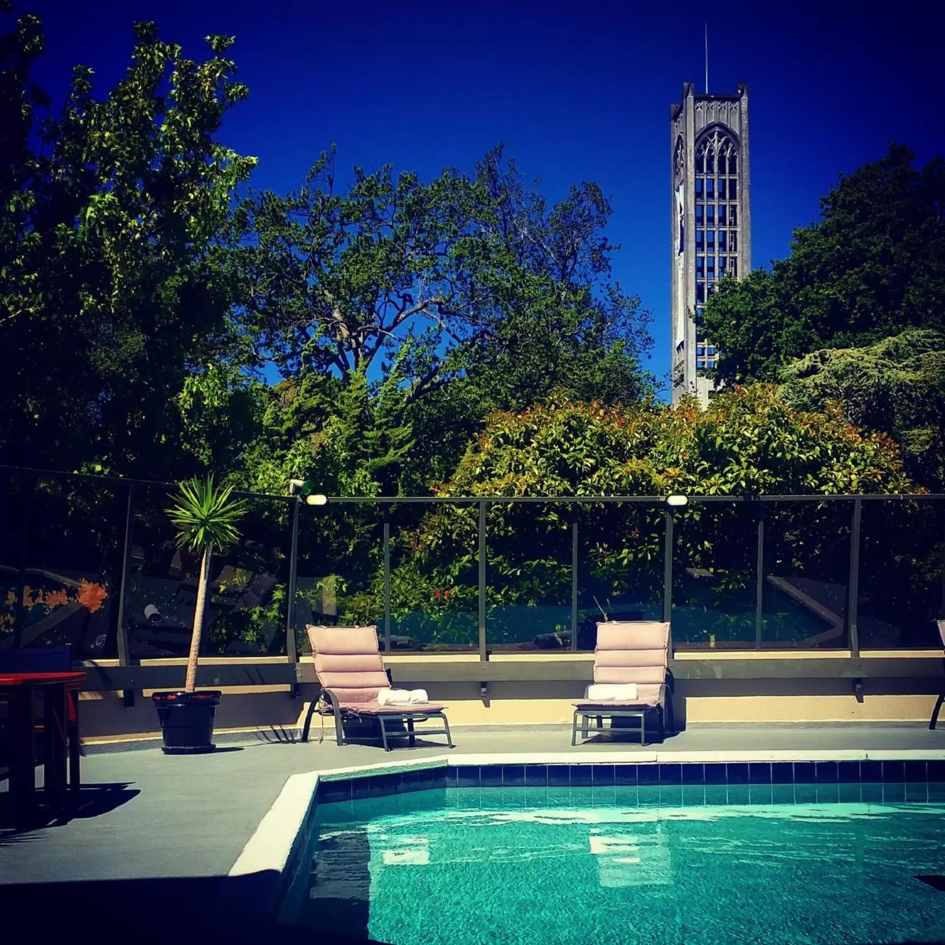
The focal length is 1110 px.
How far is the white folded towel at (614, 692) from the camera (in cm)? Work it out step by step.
Edges: (585, 692), (637, 694)
Actual span: about 41.7 cm
Span in the image = sqrt((637 - 585)^2 + (694 - 692)^2) = 52 px
Distance = focal length * actual span / span in the image = 1110 * 41.7 / 52 = 890.1 cm
